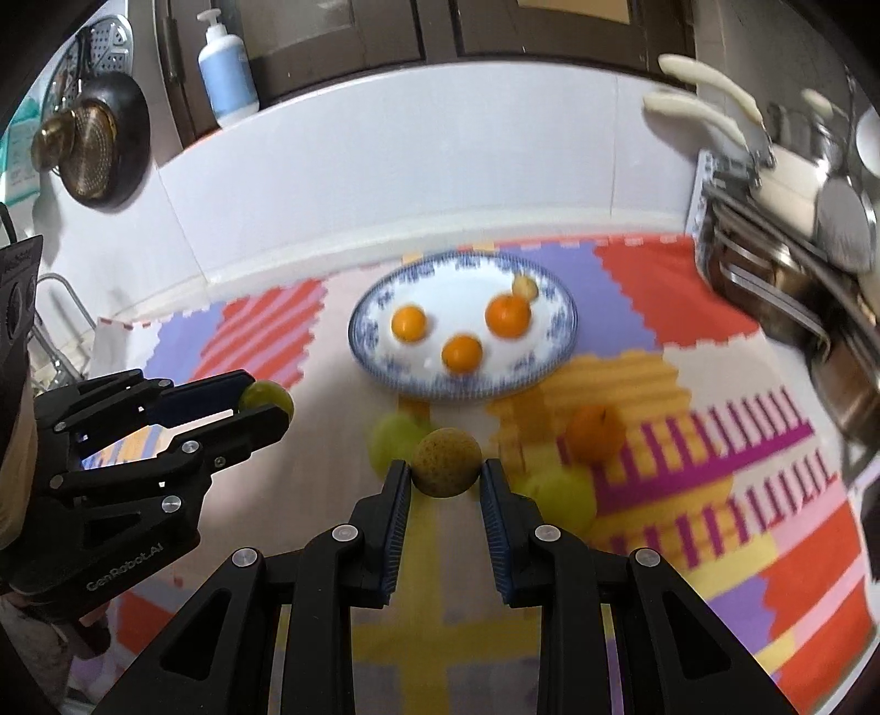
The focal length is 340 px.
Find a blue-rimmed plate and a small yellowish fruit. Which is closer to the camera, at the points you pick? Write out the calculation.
Blue-rimmed plate: pixel (564, 336), depth ≈ 28.2 cm
Small yellowish fruit: pixel (526, 286), depth ≈ 31.8 cm
Depths: 28.2 < 31.8
Answer: blue-rimmed plate
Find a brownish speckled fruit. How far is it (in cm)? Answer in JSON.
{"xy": [447, 463], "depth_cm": 11.8}
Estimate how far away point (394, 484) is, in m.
0.105
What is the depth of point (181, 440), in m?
0.091
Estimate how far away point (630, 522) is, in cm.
18.0
